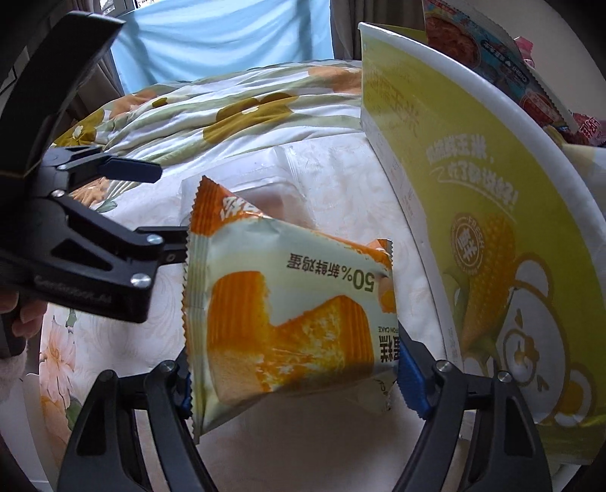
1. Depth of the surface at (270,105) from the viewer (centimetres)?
55.9 centimetres
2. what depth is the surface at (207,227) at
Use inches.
3.0 inches
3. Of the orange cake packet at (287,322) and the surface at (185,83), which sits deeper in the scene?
The surface at (185,83)
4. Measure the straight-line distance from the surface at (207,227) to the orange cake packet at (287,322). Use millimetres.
43 millimetres
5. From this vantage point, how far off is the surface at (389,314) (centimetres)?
8.8 centimetres
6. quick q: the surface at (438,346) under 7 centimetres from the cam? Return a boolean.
False
